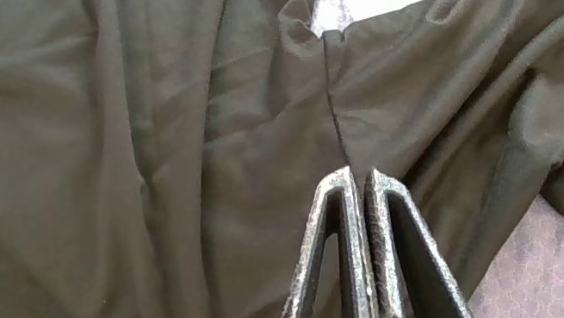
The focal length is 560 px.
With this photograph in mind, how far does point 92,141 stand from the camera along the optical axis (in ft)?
0.861

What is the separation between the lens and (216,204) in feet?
0.835

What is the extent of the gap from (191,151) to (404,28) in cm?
11.6

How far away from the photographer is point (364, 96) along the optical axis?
9.96 inches

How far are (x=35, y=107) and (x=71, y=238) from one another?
0.066 metres

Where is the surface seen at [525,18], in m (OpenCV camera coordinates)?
(0.113, -0.065, 0.253)

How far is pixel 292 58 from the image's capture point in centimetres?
26.5

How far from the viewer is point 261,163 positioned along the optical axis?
0.255 meters

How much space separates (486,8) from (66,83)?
0.201 m

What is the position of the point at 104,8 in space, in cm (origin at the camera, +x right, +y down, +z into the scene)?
(-8.5, -7.3, 27.8)

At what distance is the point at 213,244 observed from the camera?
25.2 centimetres

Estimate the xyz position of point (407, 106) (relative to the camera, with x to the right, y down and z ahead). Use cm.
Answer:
(5.7, -2.3, 24.7)

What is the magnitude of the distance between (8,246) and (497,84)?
23.2 centimetres

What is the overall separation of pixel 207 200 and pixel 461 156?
116mm

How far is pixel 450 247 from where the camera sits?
0.235 metres

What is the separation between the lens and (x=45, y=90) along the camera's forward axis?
0.273 metres

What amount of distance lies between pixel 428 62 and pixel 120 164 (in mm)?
146

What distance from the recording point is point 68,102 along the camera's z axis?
271 millimetres
